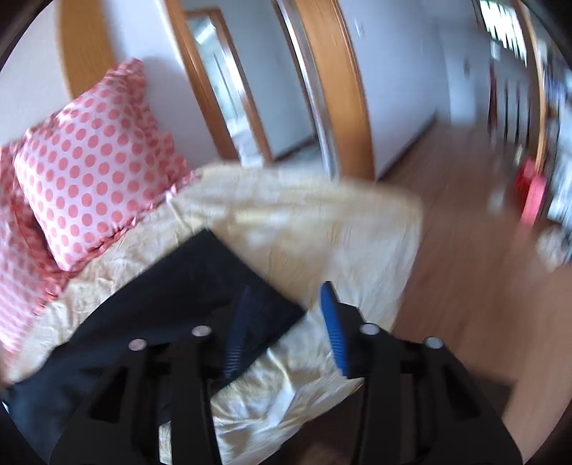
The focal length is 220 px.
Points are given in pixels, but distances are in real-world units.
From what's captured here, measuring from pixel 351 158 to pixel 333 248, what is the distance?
56.35 inches

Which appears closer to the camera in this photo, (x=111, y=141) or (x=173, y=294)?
(x=173, y=294)

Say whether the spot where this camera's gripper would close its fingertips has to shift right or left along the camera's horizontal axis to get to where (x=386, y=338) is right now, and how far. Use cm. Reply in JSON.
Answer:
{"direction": "right", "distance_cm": 3.7}

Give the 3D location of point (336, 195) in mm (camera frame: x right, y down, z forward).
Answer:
(62, -46, 260)

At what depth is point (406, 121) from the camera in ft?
5.564

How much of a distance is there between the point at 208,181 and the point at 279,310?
0.359 metres

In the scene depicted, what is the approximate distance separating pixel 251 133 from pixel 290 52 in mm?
1182

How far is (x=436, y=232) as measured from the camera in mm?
1094

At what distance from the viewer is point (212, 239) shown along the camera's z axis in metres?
0.241

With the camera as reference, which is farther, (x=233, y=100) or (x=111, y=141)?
(x=233, y=100)

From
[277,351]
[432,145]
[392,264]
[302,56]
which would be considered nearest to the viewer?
[277,351]

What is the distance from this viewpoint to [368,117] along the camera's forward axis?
3.947ft

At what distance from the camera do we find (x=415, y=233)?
0.675 feet

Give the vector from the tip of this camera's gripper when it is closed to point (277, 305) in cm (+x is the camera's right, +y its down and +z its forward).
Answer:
(-0.7, 1.7, 3.1)

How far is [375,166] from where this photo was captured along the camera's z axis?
143.3cm

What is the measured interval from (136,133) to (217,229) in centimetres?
35.9

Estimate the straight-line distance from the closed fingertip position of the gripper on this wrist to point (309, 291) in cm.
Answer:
4.5

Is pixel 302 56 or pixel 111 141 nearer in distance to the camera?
pixel 111 141

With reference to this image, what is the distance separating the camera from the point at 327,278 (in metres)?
0.175

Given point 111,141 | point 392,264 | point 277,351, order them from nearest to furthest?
point 277,351
point 392,264
point 111,141

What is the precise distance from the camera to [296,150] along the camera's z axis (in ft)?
8.367

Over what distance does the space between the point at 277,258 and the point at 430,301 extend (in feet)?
3.045

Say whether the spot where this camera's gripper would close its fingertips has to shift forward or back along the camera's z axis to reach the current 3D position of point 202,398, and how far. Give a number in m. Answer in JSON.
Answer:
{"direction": "back", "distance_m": 0.083}

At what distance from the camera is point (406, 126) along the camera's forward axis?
1718 millimetres

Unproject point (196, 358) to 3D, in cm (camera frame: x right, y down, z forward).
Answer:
(-2.9, 4.1, 6.1)

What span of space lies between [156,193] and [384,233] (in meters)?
0.467

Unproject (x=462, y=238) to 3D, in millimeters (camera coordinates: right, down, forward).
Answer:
(1022, 22, 988)
